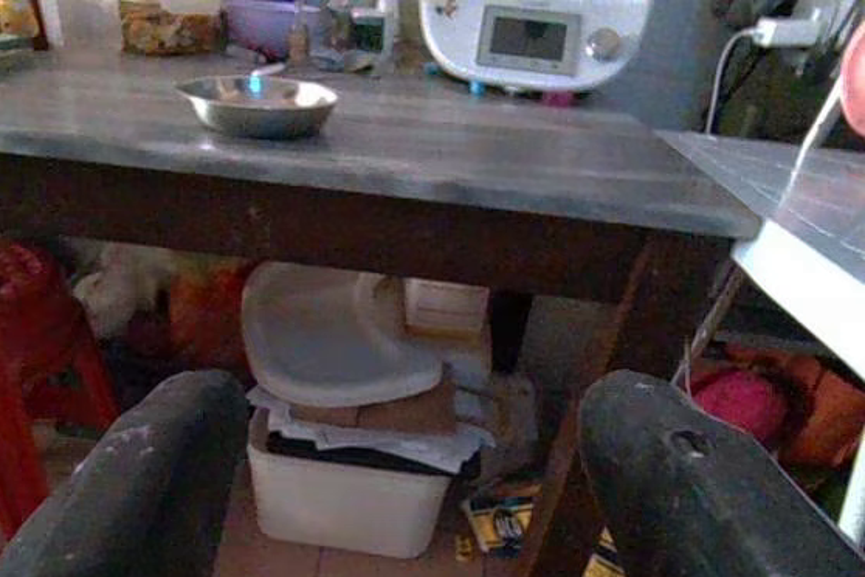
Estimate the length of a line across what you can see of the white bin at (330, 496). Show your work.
Actual span: about 29.4 cm
Endpoints: (251, 468), (431, 532)
Apparent span = sqrt((431 - 251)^2 + (532 - 468)^2) = 191 px
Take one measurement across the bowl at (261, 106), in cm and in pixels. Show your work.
Actual span: about 11.0 cm
Endpoints: (190, 101), (329, 112)
Apparent span = sqrt((329 - 190)^2 + (112 - 101)^2) = 139 px
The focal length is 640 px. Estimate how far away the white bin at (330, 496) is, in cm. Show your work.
Depth = focal length * actual span / apparent span = 640 * 29.4 / 191 = 98.5 cm
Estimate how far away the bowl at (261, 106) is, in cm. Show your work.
Depth = focal length * actual span / apparent span = 640 * 11.0 / 139 = 50.6 cm
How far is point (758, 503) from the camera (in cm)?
6.5
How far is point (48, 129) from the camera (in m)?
0.477
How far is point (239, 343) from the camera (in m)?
1.094
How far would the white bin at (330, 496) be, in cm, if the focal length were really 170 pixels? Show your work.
Depth = focal length * actual span / apparent span = 170 * 29.4 / 191 = 26.2 cm
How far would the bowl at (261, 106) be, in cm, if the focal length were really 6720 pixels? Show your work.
Depth = focal length * actual span / apparent span = 6720 * 11.0 / 139 = 531.8 cm
